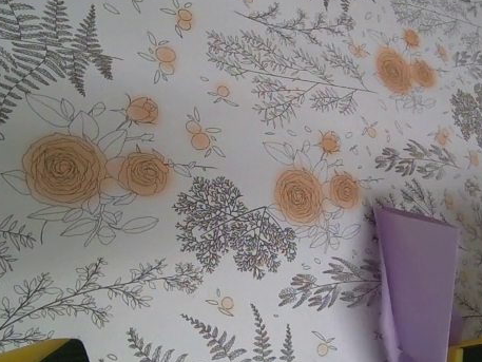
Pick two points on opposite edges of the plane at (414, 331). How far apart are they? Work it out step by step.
Actual span ≈ 4.9 cm
Edge pixels: (381, 331), (449, 331)
Span in pixels = 449 - 381 = 68 px
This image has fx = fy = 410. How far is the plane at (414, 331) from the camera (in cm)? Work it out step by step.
Depth = focal length * actual span / span in pixels = 410 * 4.9 / 68 = 29.5 cm
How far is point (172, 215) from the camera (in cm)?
24.1
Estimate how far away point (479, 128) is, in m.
0.428
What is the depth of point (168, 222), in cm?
23.9
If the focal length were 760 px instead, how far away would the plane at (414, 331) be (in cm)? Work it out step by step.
Depth = focal length * actual span / span in pixels = 760 * 4.9 / 68 = 54.8 cm
